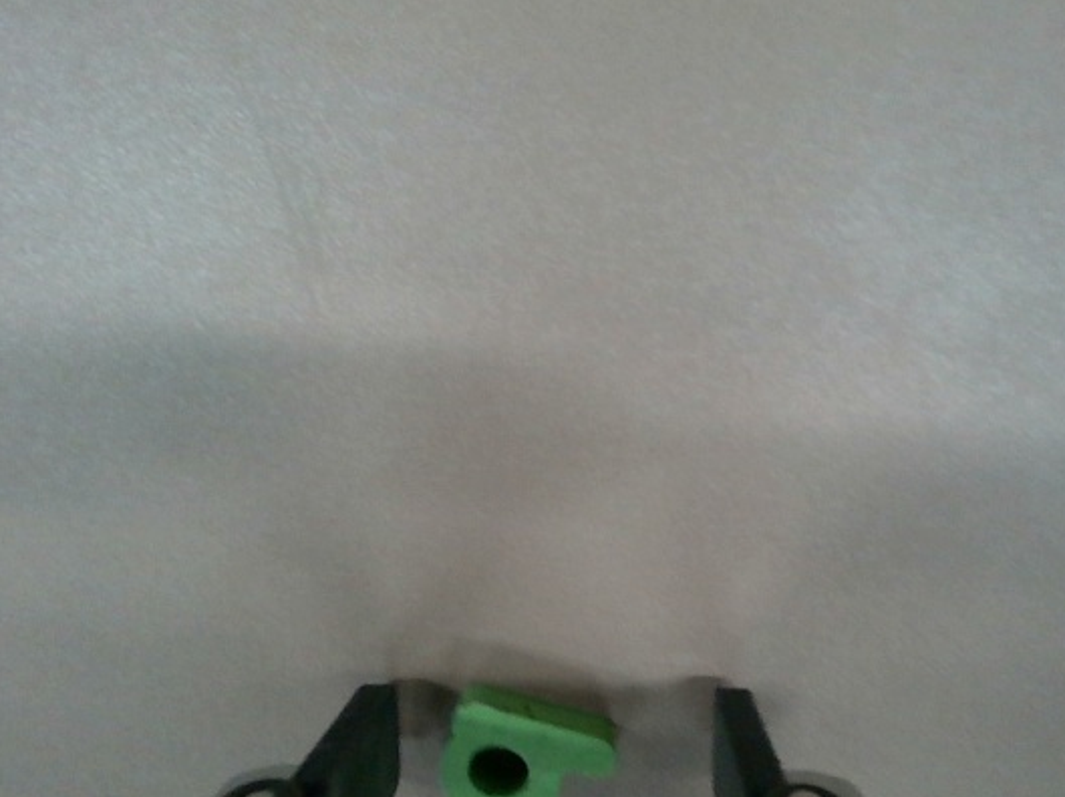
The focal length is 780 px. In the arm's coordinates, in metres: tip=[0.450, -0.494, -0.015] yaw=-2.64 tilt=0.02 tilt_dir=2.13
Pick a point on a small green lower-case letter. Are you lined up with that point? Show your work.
Small green lower-case letter: pixel (524, 755)
Where the gripper would land: (553, 750)
Offset right in the picture ~ -0.004 m
Offset up in the picture ~ 0.007 m
Picture right, in the arm's axes = (cos(yaw), sin(yaw)) = (cos(-2.64), sin(-2.64)) = (-0.877, -0.481)
Picture up, in the arm's axes = (-sin(yaw), cos(yaw)) = (0.481, -0.877)
Move = offset right * picture right + offset up * picture up = -0.004 * (-0.877, -0.481) + 0.007 * (0.481, -0.877) = (0.007, -0.004) m
Target = tip + move = (0.450, -0.494) + (0.007, -0.004) = (0.457, -0.498) m
Length of the move = sqrt(0.007**2 + (-0.004)**2) = 0.008 m
Lined up (within 0.02 m)? 0.008 < 0.02, so yes
